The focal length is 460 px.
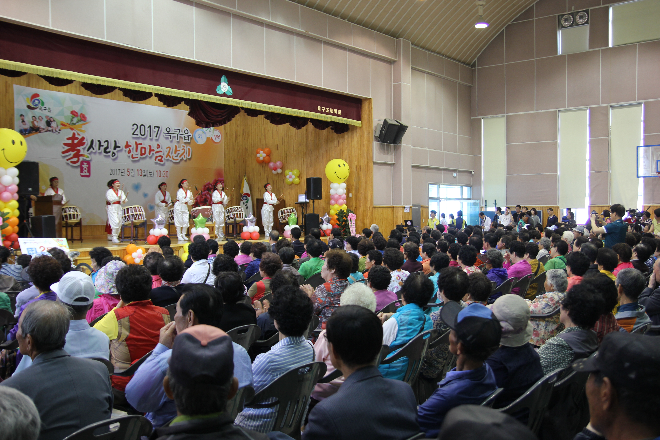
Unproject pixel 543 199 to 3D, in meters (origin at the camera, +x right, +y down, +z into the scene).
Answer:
(7.20, -0.68, 15.48)

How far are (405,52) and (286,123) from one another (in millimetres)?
4153

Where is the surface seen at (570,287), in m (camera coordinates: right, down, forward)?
(1.58, 0.44, 3.02)

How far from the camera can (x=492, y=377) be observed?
71.1 inches

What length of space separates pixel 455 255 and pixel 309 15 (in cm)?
784

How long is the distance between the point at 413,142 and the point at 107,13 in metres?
9.04

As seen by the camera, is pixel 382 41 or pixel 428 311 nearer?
pixel 428 311

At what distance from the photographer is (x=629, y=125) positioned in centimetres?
1425

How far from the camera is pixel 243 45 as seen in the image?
9.60 m

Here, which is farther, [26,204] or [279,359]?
[26,204]

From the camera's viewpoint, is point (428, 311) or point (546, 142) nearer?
point (428, 311)

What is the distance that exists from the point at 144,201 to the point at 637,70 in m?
15.0

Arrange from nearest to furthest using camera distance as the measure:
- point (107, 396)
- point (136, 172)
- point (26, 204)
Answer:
1. point (107, 396)
2. point (26, 204)
3. point (136, 172)

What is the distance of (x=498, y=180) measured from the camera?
1622 centimetres

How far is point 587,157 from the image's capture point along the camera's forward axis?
14.9 m

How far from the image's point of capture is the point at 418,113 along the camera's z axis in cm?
1427

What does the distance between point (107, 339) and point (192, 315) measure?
0.62m

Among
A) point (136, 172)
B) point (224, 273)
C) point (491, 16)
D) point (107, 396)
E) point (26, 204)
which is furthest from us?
point (491, 16)

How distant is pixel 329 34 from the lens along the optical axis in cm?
1120

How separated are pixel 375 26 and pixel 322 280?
31.9 feet

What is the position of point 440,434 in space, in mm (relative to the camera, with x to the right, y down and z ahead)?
(181, 352, 755)

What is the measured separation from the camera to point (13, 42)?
7008 mm

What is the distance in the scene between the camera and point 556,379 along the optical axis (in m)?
2.09
